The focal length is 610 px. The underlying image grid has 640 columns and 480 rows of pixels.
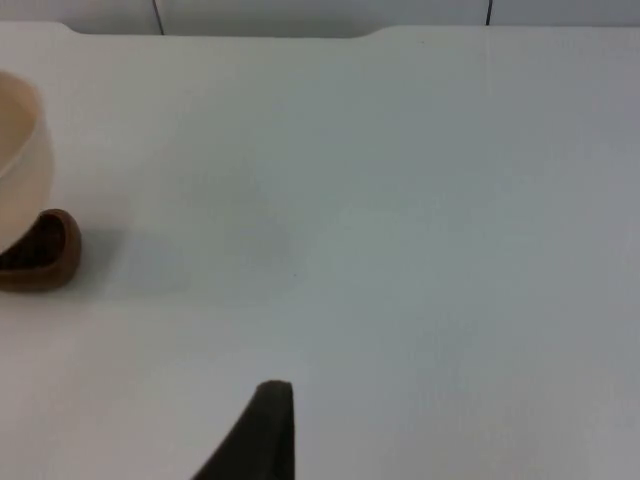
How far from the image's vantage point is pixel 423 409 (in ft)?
1.347

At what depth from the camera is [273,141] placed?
0.603 metres

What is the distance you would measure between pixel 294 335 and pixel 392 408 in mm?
91

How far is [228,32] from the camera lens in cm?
76.2

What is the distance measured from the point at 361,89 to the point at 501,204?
0.699 feet

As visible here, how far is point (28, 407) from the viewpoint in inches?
16.95

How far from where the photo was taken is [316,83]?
2.174 feet

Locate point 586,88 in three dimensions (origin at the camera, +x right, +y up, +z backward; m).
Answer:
(0.272, 0.172, -0.626)

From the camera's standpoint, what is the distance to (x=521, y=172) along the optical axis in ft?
1.812

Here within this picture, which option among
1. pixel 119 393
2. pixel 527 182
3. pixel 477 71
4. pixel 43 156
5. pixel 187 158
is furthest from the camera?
pixel 477 71

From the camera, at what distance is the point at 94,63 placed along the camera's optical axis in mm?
714

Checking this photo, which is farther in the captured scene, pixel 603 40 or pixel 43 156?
pixel 603 40

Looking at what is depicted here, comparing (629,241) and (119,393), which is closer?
(119,393)

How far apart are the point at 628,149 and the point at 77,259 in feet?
1.622

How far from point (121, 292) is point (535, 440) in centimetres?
32.6

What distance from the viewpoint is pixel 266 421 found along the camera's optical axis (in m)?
0.099

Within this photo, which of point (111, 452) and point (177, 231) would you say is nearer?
point (111, 452)

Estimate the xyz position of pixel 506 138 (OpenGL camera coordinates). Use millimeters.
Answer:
(179, 114, -584)

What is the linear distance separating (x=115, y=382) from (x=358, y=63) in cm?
43.4

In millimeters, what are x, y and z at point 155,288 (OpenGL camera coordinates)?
(-132, -25, -492)

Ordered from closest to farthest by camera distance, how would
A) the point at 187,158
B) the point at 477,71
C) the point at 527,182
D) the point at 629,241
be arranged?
the point at 629,241 → the point at 527,182 → the point at 187,158 → the point at 477,71

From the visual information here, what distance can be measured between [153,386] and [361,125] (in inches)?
12.87

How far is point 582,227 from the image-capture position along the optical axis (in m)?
0.506
